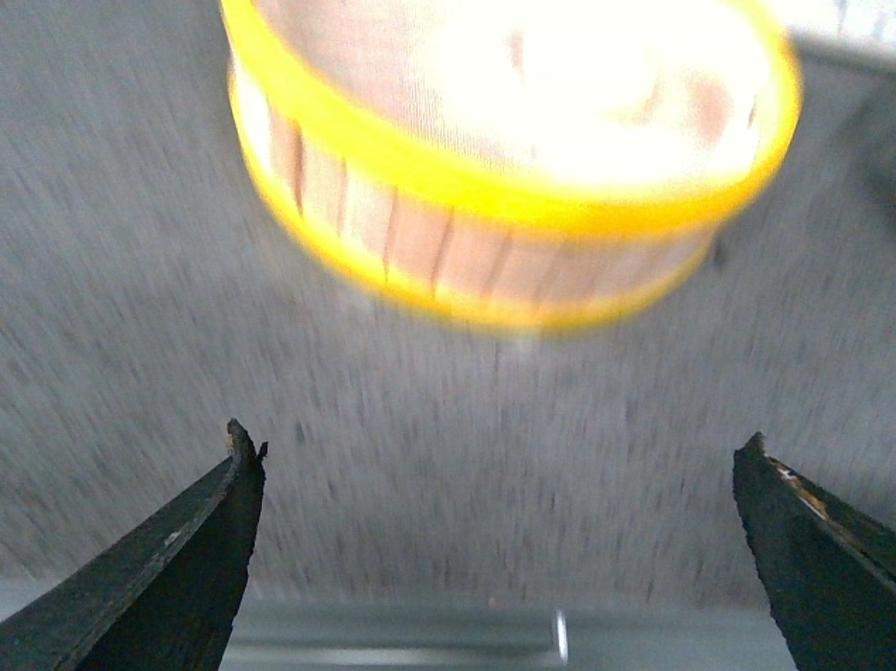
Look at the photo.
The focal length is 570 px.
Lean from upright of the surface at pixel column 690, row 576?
Approximately 90°
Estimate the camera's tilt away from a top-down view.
Approximately 33°
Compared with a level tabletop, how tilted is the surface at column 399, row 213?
Approximately 89°
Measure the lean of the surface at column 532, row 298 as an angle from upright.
Approximately 2°
